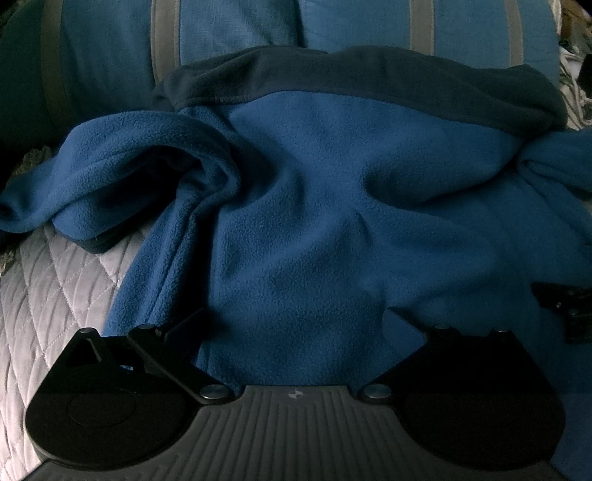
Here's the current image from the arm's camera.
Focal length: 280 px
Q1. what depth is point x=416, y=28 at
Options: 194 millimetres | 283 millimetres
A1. 283 millimetres

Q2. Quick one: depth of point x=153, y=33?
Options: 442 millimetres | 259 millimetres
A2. 259 millimetres

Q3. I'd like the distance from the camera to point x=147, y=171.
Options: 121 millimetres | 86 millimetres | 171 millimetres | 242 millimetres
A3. 171 millimetres

